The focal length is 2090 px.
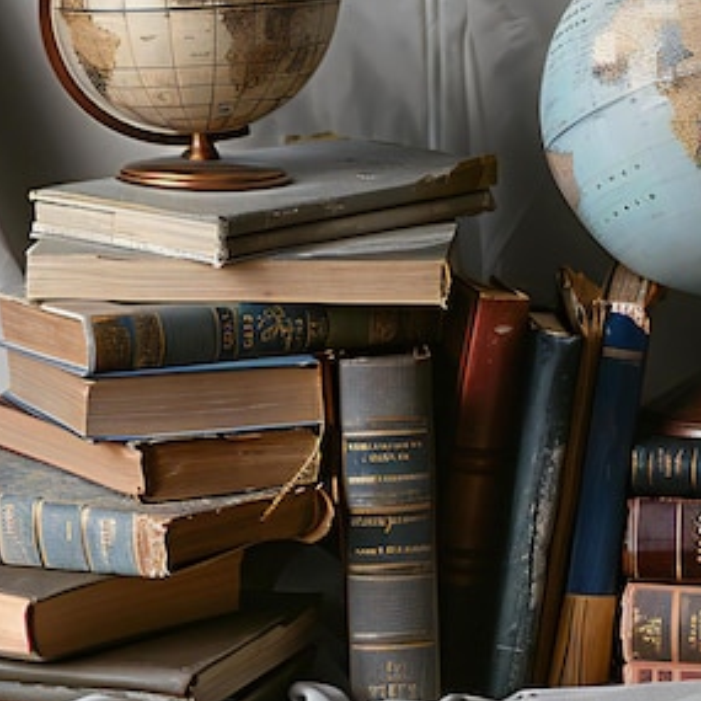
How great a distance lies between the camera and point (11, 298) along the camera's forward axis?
1.84 metres

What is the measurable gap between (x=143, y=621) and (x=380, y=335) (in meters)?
0.31

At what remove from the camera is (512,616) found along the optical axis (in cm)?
180

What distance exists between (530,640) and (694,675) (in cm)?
14

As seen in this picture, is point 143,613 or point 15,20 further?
point 15,20

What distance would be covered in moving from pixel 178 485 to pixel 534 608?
328mm

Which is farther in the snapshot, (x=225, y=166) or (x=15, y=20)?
(x=15, y=20)

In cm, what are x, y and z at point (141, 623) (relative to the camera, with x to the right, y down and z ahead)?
(-17, 22, 174)

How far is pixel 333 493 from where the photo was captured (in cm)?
176

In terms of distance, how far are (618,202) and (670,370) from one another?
0.50 metres

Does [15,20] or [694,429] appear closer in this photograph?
[694,429]

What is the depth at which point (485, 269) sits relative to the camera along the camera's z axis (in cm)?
225

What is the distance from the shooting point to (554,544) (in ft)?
5.93

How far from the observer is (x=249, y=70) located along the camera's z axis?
1.83 m

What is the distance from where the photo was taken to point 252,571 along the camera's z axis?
6.52ft

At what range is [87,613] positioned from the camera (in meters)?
1.70

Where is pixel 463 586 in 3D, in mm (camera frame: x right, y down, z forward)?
(100, 207, 1843)

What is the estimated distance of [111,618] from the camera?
67.6 inches

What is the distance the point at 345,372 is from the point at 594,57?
0.34 metres

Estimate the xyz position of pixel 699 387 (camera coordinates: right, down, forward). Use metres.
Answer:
(0.31, 0.03, 1.87)

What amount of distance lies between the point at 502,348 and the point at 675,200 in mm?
194
